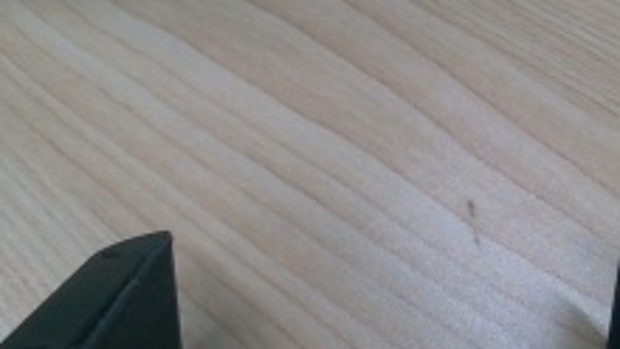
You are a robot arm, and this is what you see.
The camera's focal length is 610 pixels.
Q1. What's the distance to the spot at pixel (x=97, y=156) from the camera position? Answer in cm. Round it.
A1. Estimated at 13cm.

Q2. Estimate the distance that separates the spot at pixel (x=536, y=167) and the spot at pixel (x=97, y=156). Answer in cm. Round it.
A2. Best guess: 9cm.

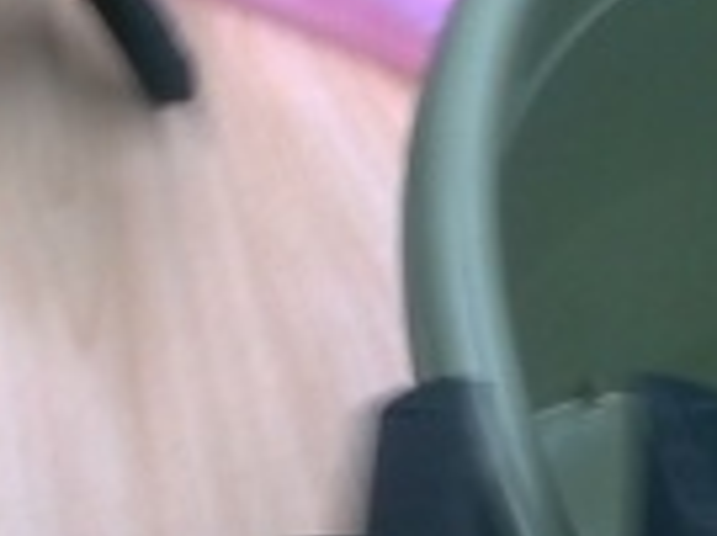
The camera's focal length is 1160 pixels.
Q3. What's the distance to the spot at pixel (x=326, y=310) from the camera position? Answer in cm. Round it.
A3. Estimated at 34cm.

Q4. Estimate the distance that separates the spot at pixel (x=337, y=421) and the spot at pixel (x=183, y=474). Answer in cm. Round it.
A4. Best guess: 4cm.

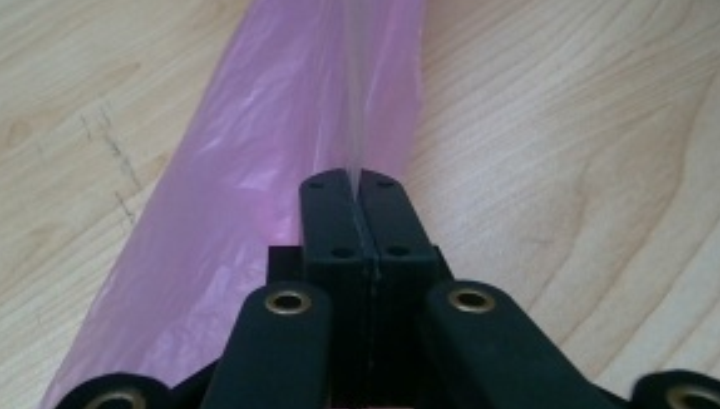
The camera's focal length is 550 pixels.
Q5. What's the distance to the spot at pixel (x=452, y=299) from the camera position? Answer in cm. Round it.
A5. Estimated at 8cm.

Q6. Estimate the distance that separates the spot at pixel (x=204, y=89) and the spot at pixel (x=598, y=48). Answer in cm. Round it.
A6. Best guess: 14cm.

